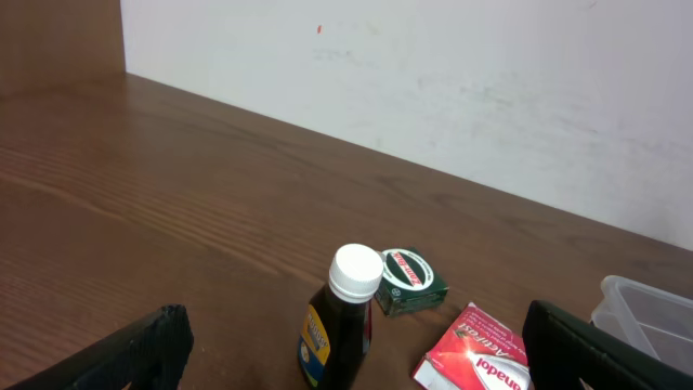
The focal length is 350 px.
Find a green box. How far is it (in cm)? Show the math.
Position in the image: (413, 290)
Edges: (403, 250), (415, 311)
Apparent size = √((415 − 403)² + (311 − 250)²) = 62 px
Physical size ≈ 6.1 cm
Distance from the camera = focal length × physical size ÷ apparent size = 350 × 6.1 ÷ 62 = 34.4 cm
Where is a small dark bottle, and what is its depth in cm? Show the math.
Position in the image: (336, 330)
Edges: (308, 308), (371, 326)
Apparent size = √((371 − 308)² + (326 − 308)²) = 66 px
Physical size ≈ 4.0 cm
Distance from the camera = focal length × physical size ÷ apparent size = 350 × 4.0 ÷ 66 = 21.2 cm
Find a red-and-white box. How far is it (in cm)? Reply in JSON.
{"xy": [474, 361], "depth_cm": 25.5}
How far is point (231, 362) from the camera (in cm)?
24.9
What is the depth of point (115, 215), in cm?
34.3
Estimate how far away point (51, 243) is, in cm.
29.8
